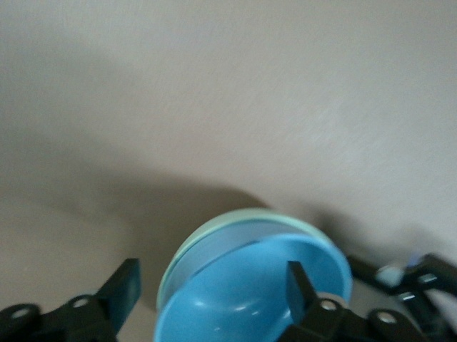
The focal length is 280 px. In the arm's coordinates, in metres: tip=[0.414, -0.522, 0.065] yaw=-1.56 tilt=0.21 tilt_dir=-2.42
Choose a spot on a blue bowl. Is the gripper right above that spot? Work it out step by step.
Blue bowl: pixel (250, 300)
Going straight down, the gripper lands at: (206, 228)
Error right in the image ~ 0.033 m
Error up in the image ~ -0.060 m
Image right, in the arm's axes = (cos(yaw), sin(yaw)) = (cos(-1.56), sin(-1.56)) = (0.011, -1.000)
Image up, in the arm's axes = (-sin(yaw), cos(yaw)) = (1.000, 0.011)
Move = error right * image right + error up * image up = 0.033 * (0.011, -1.000) + (-0.060) * (1.000, 0.011) = (-0.060, -0.034) m
Target = tip + move = (0.414, -0.522) + (-0.060, -0.034) = (0.354, -0.556) m
Length of the move = sqrt((-0.060)**2 + (-0.034)**2) = 0.069 m
Lined up (within 0.02 m)? 0.069 >= 0.02, so no
